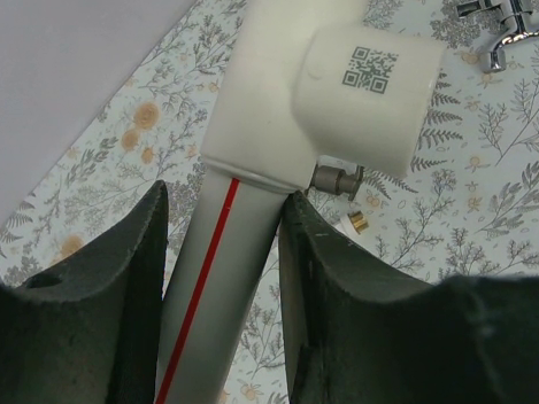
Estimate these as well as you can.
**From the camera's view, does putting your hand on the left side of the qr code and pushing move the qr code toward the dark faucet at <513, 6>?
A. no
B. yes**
B

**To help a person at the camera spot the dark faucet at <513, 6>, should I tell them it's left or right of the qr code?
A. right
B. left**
A

